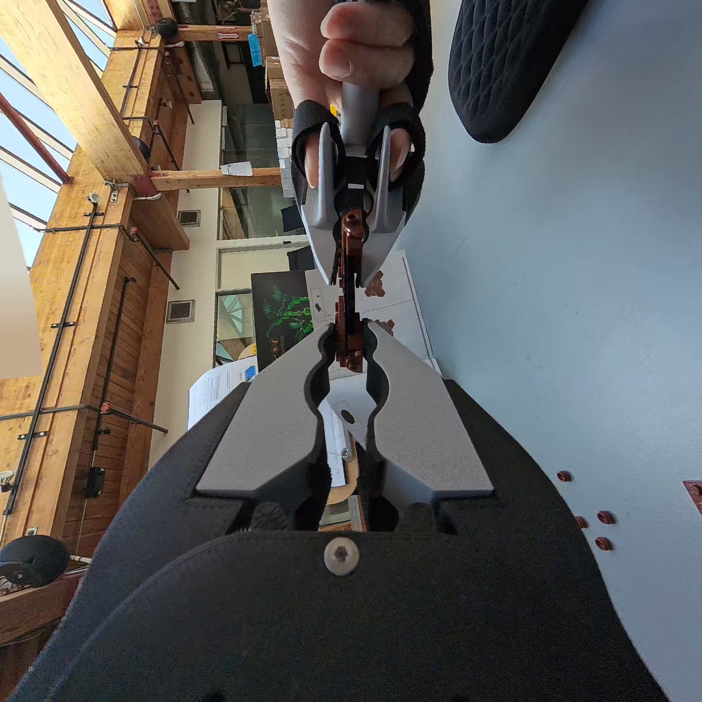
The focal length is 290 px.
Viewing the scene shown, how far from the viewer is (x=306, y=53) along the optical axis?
0.157m

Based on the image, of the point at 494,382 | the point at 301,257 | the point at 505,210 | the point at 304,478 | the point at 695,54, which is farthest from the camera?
the point at 301,257

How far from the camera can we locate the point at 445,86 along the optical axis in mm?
319

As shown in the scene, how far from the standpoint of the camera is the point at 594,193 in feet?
0.584

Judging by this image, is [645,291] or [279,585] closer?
[279,585]

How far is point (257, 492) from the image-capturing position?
64 mm

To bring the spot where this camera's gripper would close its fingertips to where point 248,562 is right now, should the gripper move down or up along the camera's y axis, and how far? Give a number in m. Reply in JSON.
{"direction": "down", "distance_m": 0.050}

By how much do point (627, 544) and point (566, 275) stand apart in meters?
0.176

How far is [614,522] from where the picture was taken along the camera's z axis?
191mm

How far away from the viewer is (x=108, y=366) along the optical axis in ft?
12.083

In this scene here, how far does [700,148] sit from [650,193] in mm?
22

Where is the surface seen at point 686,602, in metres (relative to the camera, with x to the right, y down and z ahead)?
(0.178, 0.134, 0.156)

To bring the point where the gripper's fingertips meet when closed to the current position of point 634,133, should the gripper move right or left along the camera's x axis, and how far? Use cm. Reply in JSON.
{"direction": "right", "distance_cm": 14.9}

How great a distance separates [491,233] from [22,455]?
385.4cm

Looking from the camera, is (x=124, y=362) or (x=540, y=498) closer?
(x=540, y=498)

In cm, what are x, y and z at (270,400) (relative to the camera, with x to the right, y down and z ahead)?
(-2.4, 1.5, 8.8)

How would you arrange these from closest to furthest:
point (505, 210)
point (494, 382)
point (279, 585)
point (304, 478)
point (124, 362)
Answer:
point (279, 585) → point (304, 478) → point (505, 210) → point (494, 382) → point (124, 362)

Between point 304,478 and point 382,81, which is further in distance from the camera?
point 382,81

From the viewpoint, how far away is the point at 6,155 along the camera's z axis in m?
3.683

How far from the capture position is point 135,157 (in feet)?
12.721

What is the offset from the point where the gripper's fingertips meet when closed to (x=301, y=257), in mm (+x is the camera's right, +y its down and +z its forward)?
(-562, -1054, 3214)

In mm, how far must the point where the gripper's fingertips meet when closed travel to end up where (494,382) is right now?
210

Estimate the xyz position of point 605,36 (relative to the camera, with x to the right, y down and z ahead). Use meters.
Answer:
(0.140, -0.173, 0.162)

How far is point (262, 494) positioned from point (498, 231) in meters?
0.288

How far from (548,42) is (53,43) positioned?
4945mm

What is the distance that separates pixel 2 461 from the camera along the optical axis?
8.429ft

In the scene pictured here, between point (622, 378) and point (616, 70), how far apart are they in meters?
0.170
